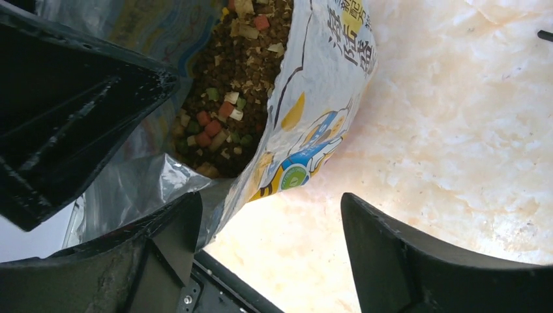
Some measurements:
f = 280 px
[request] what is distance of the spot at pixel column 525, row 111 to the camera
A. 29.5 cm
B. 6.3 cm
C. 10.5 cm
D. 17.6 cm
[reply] A
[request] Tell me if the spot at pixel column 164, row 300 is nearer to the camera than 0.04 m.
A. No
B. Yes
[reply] A
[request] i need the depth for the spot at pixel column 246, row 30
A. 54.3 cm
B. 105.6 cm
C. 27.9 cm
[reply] C
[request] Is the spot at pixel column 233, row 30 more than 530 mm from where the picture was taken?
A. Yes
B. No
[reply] B
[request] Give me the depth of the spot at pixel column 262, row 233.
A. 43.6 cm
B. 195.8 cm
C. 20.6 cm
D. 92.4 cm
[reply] A
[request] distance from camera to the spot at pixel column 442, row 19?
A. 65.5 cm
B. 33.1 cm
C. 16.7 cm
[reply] B
